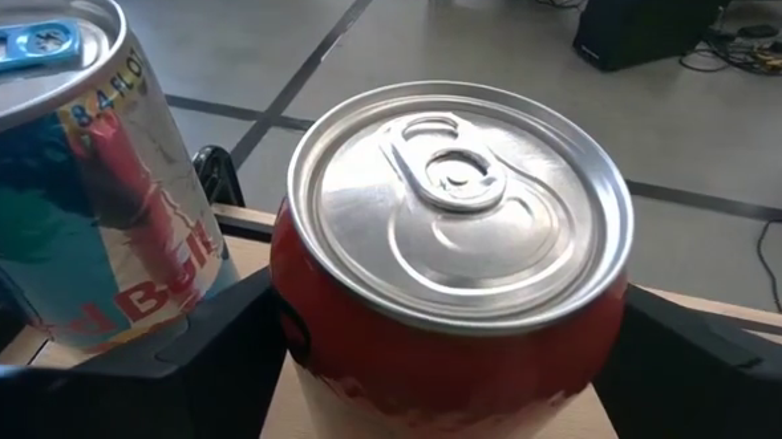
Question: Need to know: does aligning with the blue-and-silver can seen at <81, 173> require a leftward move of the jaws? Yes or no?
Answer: Yes.

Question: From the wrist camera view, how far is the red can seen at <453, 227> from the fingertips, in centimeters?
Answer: 4.2

